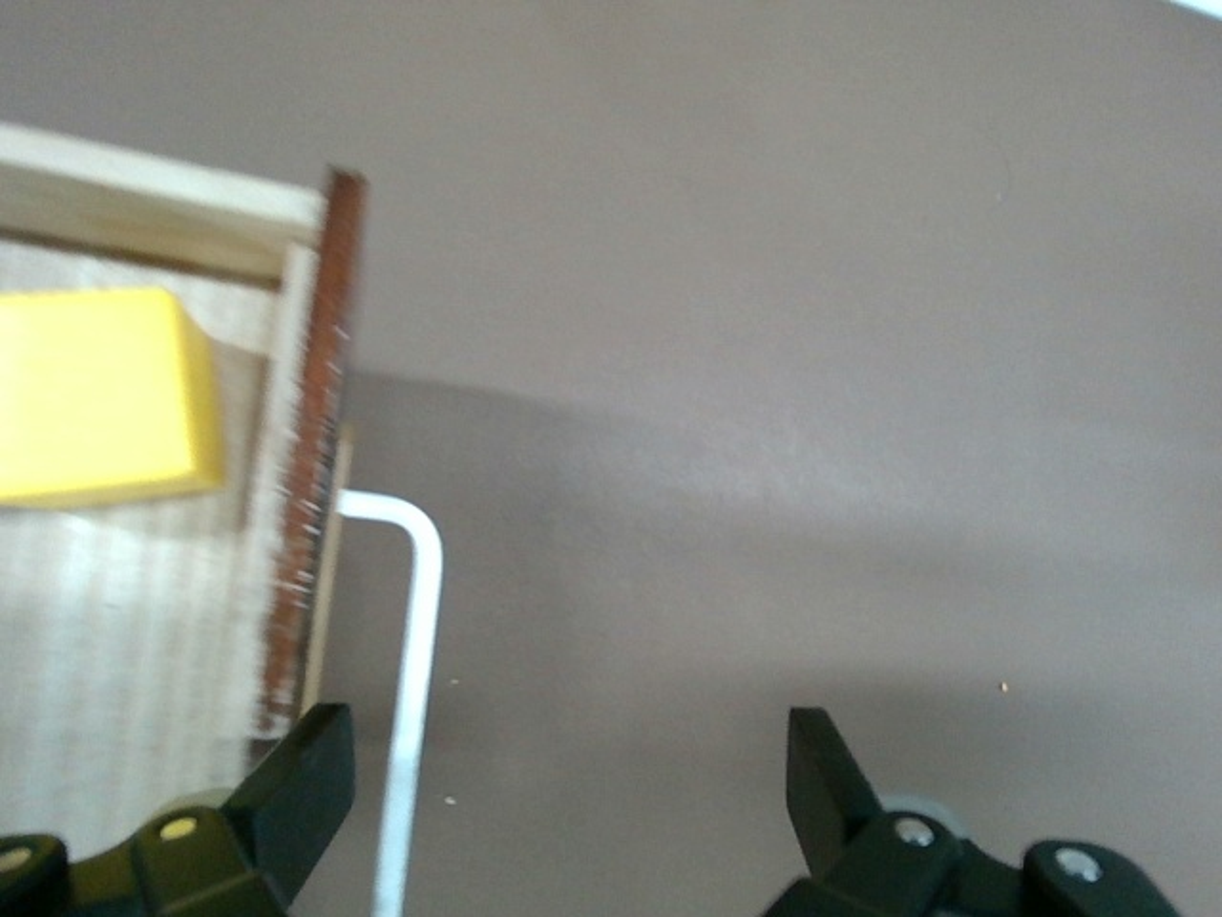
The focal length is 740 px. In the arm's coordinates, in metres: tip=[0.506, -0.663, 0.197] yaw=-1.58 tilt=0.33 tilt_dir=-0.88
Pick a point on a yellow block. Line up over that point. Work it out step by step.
Yellow block: pixel (107, 386)
Going straight down, the gripper lands at: (491, 647)
Offset right in the picture ≈ -0.110 m
Offset up in the picture ≈ 0.085 m
Picture right, in the arm's axes = (cos(yaw), sin(yaw)) = (cos(-1.58), sin(-1.58)) = (-0.009, -1.000)
Picture up, in the arm's axes = (-sin(yaw), cos(yaw)) = (1.000, -0.009)
Move = offset right · picture right + offset up · picture up = -0.110 · (-0.009, -1.000) + 0.085 · (1.000, -0.009) = (0.086, 0.109) m
Goal = tip + move = (0.506, -0.663) + (0.086, 0.109) = (0.592, -0.554) m
Distance to move = √(0.086² + 0.109²) = 0.139 m
Already lined up (within 0.02 m)? 0.139 ≥ 0.02, so no
